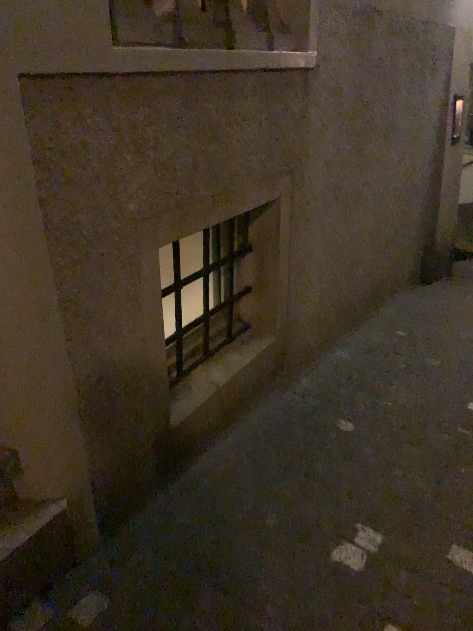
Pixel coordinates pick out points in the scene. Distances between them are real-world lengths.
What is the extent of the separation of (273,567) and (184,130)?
1397mm

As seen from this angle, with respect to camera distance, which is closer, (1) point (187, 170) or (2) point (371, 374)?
(1) point (187, 170)

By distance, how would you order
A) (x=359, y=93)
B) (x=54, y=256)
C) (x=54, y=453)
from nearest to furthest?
1. (x=54, y=256)
2. (x=54, y=453)
3. (x=359, y=93)

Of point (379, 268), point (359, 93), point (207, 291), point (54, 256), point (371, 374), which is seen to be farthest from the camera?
point (379, 268)

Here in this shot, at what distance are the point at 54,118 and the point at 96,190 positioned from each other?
0.69 ft

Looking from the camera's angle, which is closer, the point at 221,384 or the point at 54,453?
the point at 54,453

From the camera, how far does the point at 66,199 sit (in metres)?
1.27

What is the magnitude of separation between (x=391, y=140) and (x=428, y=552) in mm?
2680

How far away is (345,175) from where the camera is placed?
9.51ft

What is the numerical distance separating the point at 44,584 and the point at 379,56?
3009 millimetres

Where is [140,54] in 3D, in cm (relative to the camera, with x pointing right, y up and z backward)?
(-25, 66, -137)

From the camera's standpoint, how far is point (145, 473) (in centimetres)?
179

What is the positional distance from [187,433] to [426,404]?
1.41 m

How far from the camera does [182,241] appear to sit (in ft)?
6.49

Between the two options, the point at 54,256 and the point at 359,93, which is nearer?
the point at 54,256

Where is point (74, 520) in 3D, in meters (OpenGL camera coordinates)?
(-0.48, -0.63, -1.55)

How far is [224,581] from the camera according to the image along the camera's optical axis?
1592mm

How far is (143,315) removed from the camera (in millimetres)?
1610

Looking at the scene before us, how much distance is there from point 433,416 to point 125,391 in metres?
1.73

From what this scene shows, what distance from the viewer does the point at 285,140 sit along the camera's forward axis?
7.20 feet

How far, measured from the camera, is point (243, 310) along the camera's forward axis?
253cm

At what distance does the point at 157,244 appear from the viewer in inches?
62.5

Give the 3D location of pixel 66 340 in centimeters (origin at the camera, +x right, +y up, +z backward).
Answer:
(-44, -8, -136)
